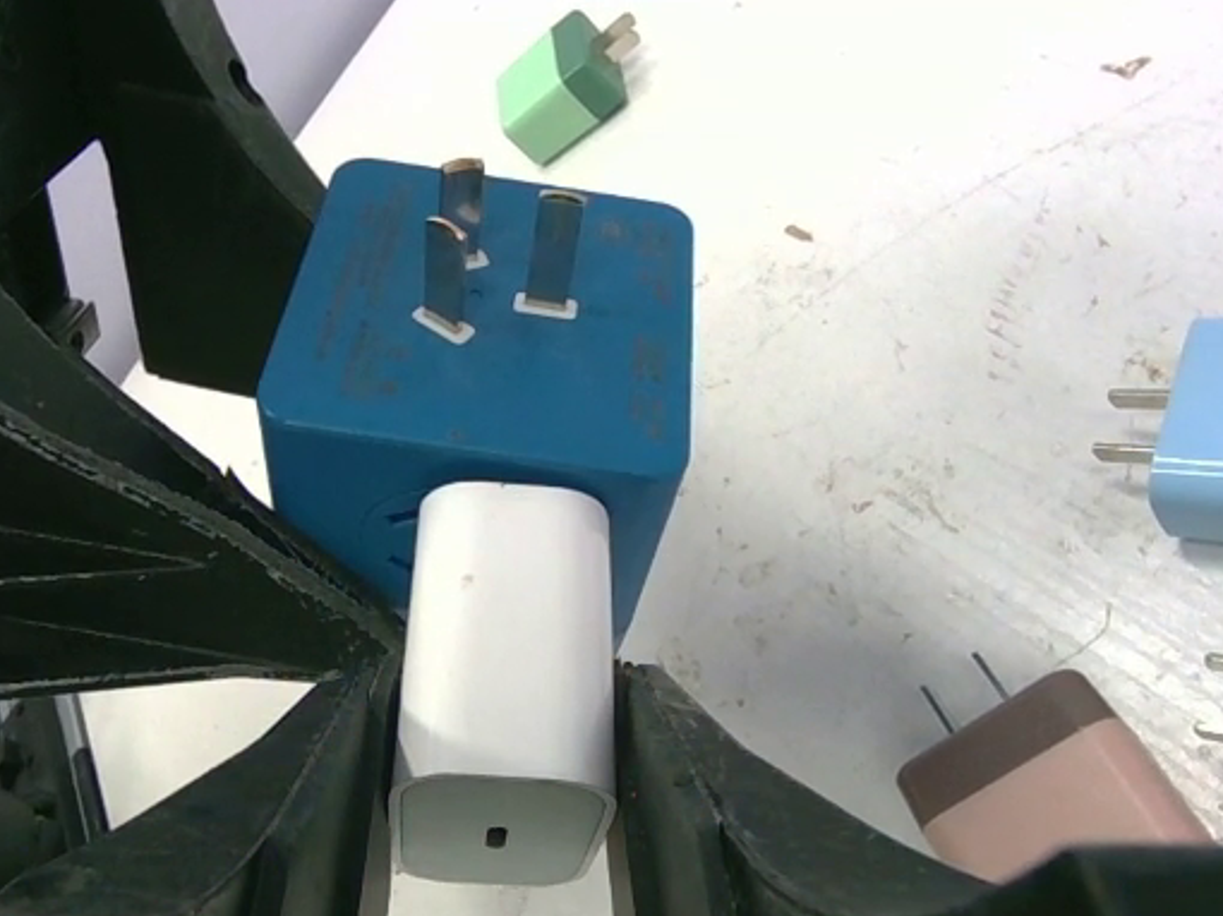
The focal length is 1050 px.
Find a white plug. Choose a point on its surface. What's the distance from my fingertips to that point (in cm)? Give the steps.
Where the fingertips would meet: at (498, 680), depth ≈ 14.9 cm
White plug: at (502, 799), depth ≈ 12.1 cm
Ahead = object depth - fingertip depth = 12.1 - 14.9 = -2.8 cm
Right of the fingertips ≈ 0.1 cm
Down from the fingertips ≈ 1.1 cm
Total distance = sqrt(ahead^2 + right^2 + down^2) = sqrt((-2.8)^2 + 0.1^2 + 1.1^2) = 3.0 cm
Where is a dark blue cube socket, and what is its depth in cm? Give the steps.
Position in the image: (404, 411)
Edges: (267, 366), (689, 430)
Apparent span = sqrt((689 - 267)^2 + (430 - 366)^2) = 427 px
True span ≈ 5.9 cm
Depth = focal length * true span / apparent span = 1050 * 5.9 / 427 = 14.5 cm
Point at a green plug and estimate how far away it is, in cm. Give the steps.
Position in the image: (567, 80)
Edges: (537, 41), (607, 116)
Apparent span = sqrt((607 - 537)^2 + (116 - 41)^2) = 103 px
True span ≈ 4.2 cm
Depth = focal length * true span / apparent span = 1050 * 4.2 / 103 = 42.8 cm
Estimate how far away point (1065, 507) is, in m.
0.231
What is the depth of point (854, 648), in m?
0.251
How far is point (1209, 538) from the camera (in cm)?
20.2
